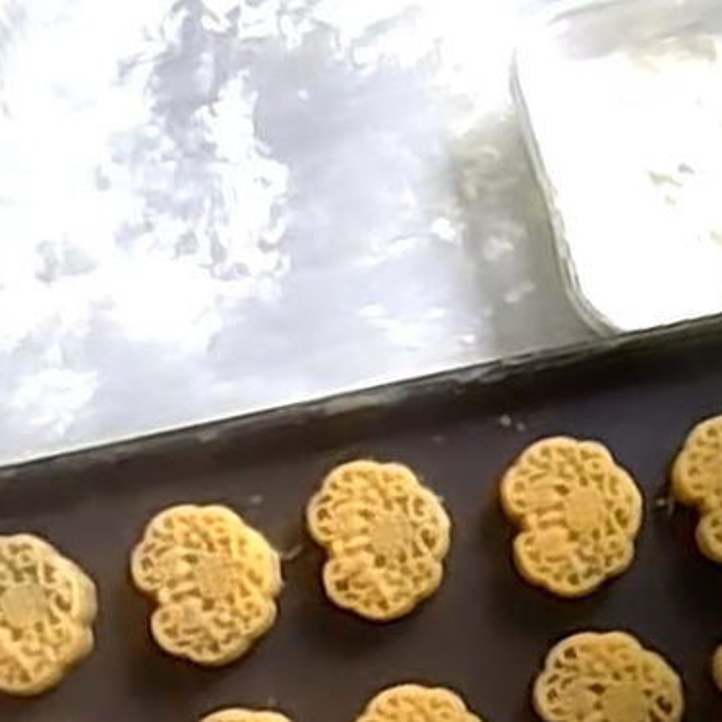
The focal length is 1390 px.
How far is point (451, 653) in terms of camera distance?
1.804 ft

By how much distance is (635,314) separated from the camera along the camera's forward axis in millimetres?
577

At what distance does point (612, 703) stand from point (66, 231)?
1.097 feet

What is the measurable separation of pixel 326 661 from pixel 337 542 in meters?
0.05

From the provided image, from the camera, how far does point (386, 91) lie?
0.67 meters

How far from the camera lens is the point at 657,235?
60.4 cm

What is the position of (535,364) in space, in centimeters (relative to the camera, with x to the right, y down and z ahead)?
(7.0, 0.2, 55.7)

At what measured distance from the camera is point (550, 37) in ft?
2.03

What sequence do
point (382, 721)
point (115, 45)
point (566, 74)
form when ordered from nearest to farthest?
point (382, 721)
point (566, 74)
point (115, 45)

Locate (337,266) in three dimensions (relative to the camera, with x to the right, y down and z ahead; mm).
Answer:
(-10, -44, 656)

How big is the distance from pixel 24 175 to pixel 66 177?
20 millimetres

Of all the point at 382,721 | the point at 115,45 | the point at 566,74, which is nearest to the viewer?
the point at 382,721

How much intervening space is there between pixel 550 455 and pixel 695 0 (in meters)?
0.22

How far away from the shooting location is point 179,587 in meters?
0.54

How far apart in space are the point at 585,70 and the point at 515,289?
102mm

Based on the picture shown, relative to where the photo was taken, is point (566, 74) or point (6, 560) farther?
point (566, 74)

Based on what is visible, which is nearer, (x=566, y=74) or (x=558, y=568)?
(x=558, y=568)

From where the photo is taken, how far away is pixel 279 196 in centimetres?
66.6

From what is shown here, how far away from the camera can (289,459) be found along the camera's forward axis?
1.858 ft

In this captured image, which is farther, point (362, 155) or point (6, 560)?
point (362, 155)

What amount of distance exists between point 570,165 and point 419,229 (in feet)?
0.28

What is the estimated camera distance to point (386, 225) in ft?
2.15

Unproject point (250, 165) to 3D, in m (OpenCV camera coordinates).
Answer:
(-0.051, -0.091, 0.669)
